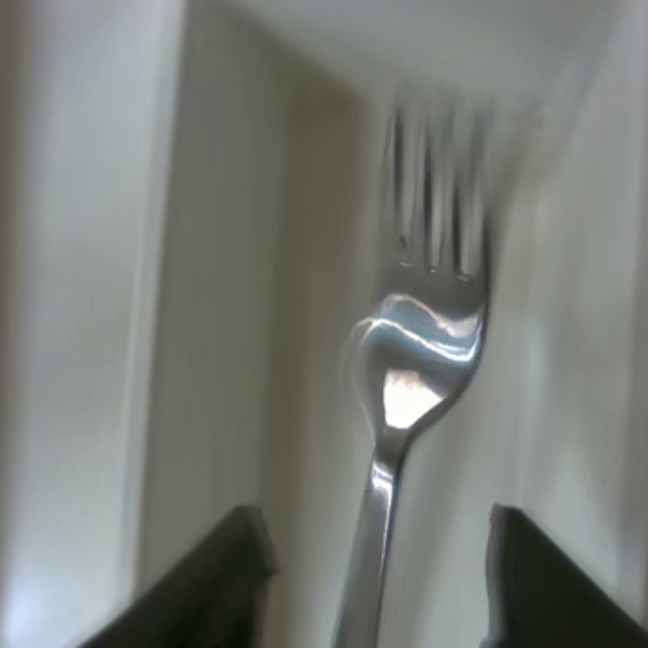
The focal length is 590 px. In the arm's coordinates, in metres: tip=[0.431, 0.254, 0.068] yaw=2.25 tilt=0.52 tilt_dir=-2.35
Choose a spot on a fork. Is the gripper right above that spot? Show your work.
Fork: at (420, 339)
Spot straight below the gripper: (389, 468)
Offset right in the image: about 0.008 m
Offset up in the image: about 0.036 m
Image right, in the arm's axes = (cos(yaw), sin(yaw)) = (cos(2.25), sin(2.25)) = (-0.628, 0.778)
Image up, in the arm's axes = (-sin(yaw), cos(yaw)) = (-0.778, -0.628)
Move = offset right * image right + offset up * image up = 0.008 * (-0.628, 0.778) + 0.036 * (-0.778, -0.628) = (-0.033, -0.016) m
Target = tip + move = (0.431, 0.254) + (-0.033, -0.016) = (0.398, 0.238) m
Distance to move = sqrt((-0.033)^2 + (-0.016)^2) = 0.037 m
Lined up (within 0.02 m)? 0.037 >= 0.02, so no
